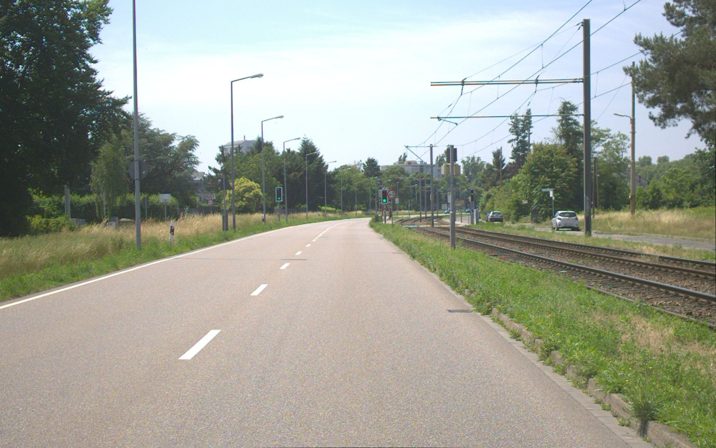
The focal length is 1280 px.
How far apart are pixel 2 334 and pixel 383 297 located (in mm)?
7136

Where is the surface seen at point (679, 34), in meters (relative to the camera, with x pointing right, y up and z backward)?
(11.36, 6.45, -44.80)

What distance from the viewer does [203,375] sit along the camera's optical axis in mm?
11086

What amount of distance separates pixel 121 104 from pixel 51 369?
56.6m

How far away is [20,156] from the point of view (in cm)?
6669

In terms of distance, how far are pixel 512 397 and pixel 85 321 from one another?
7.54 metres

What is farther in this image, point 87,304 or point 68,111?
point 68,111

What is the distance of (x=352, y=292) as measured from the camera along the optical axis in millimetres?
21467

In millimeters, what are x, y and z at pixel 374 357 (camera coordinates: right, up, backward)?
(180, -1326, -12368)

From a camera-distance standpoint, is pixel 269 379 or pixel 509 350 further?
pixel 509 350

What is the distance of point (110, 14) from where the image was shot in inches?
2754

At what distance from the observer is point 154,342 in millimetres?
13611

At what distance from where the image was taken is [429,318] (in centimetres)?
1659

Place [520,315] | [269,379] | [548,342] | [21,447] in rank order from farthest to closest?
[520,315] → [548,342] → [269,379] → [21,447]

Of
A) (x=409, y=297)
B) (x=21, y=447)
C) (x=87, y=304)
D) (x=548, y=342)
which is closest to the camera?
(x=21, y=447)

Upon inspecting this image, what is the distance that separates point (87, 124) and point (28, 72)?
12.6 feet

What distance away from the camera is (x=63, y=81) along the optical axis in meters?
63.9

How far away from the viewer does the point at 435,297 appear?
787 inches

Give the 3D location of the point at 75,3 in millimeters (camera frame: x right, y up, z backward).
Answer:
(-14430, 11037, -65929)

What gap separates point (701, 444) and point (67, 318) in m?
10.9

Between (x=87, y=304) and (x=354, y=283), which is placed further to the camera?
(x=354, y=283)

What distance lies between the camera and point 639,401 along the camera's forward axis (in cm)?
828

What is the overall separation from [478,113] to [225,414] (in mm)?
51741
